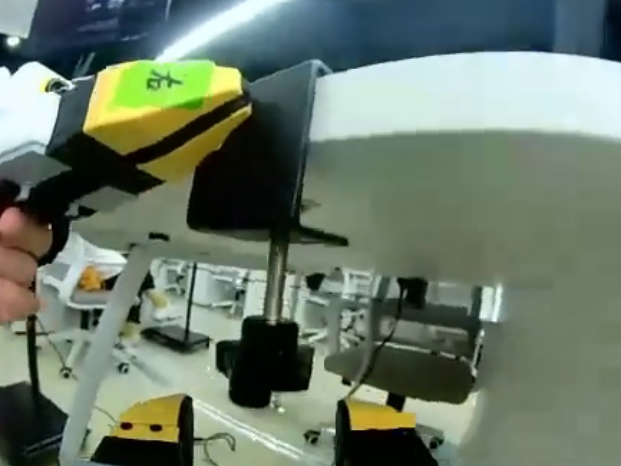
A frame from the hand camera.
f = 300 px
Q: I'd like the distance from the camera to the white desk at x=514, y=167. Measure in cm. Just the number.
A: 6.8
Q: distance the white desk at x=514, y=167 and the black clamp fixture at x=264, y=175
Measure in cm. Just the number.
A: 7.1
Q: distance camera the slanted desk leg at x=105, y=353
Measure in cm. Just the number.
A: 55.6
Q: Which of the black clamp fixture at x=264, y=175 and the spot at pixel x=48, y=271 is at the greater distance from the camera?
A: spot at pixel x=48, y=271
